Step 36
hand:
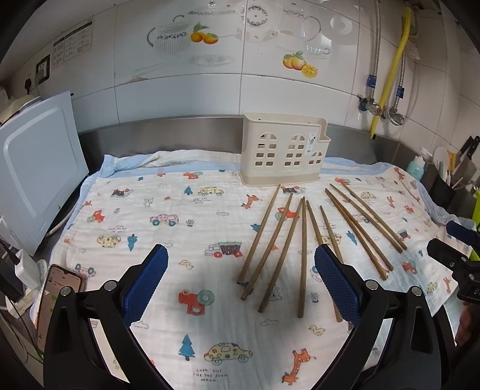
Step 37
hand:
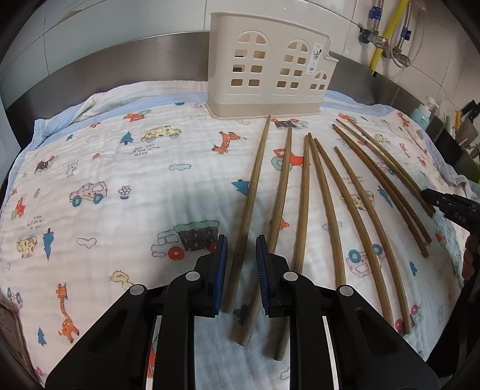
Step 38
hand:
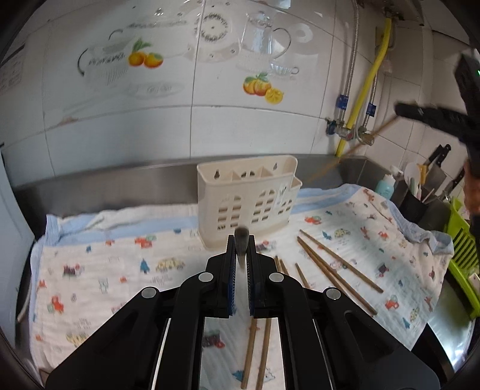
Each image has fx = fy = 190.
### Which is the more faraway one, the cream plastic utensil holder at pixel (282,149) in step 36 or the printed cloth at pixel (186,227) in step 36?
cream plastic utensil holder

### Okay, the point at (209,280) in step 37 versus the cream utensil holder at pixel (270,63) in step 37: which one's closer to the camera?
point at (209,280) in step 37

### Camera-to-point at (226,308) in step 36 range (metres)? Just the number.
0.191

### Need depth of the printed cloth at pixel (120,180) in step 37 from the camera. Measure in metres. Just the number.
0.151

